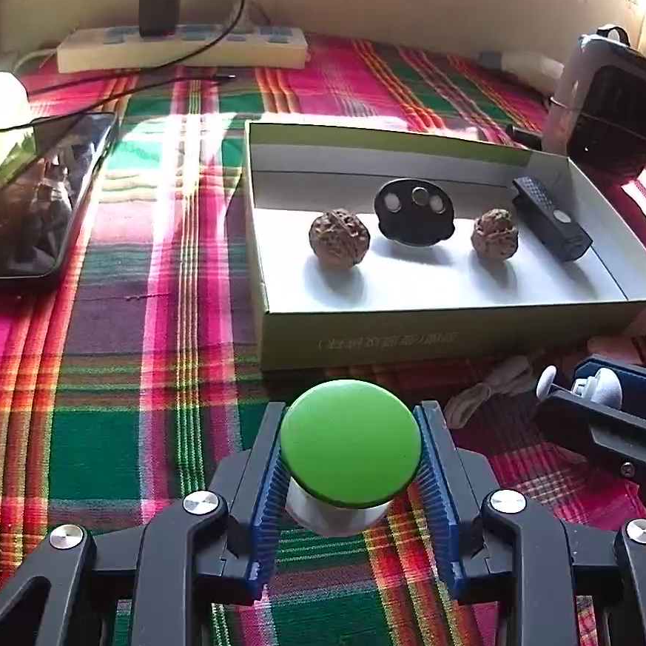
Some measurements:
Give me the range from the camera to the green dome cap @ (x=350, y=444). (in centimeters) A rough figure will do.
10 cm, roughly.
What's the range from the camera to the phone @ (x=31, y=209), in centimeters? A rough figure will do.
About 21 cm.
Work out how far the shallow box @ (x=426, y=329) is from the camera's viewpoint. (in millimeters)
Maybe 179 mm.
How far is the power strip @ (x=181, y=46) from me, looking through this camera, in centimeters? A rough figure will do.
Maybe 36 cm.
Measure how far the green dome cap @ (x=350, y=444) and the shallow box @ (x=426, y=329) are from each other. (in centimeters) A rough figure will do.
Around 9 cm.
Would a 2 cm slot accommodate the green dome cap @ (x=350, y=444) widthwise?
no
